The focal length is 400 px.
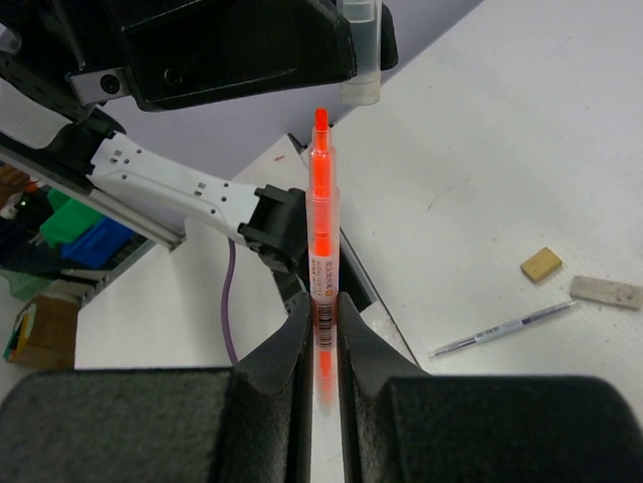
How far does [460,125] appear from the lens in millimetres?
538

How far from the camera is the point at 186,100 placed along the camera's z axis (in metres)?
0.120

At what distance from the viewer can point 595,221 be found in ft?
1.295

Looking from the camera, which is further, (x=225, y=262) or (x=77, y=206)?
(x=77, y=206)

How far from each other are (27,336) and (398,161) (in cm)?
218.0

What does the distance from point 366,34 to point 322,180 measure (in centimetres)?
4.0

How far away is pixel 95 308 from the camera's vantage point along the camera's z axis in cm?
81.7

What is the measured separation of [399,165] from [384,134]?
73 millimetres

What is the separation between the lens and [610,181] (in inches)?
15.92

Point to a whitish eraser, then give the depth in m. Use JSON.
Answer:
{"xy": [606, 292], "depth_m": 0.354}

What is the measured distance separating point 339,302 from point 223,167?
2.128 feet

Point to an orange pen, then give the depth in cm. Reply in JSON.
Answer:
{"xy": [322, 206], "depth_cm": 11.6}

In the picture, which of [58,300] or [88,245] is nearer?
[88,245]

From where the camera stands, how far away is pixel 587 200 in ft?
1.338

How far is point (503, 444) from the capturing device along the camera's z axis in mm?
30

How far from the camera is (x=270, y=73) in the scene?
3.88 inches

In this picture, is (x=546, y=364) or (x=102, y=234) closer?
(x=546, y=364)

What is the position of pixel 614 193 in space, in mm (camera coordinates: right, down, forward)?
(289, -55, 396)

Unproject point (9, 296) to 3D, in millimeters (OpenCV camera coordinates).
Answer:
(-1787, 271, 2180)
